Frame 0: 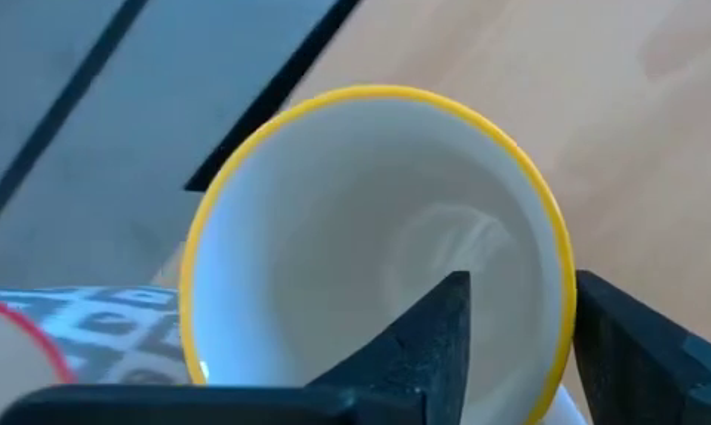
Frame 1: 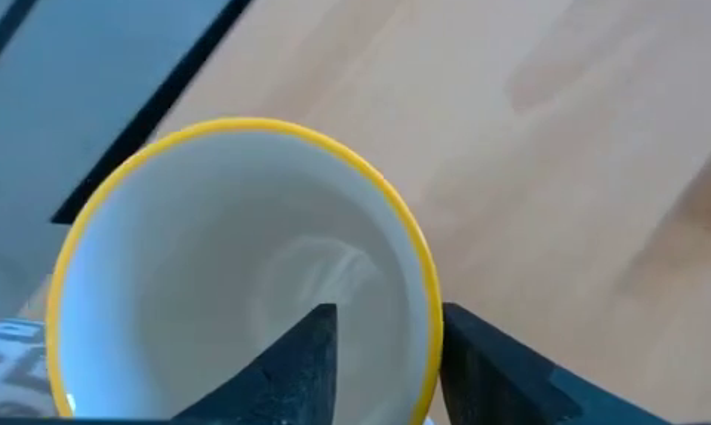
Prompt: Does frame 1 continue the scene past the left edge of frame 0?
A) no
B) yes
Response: A)

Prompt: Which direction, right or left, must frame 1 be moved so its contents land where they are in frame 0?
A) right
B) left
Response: A)

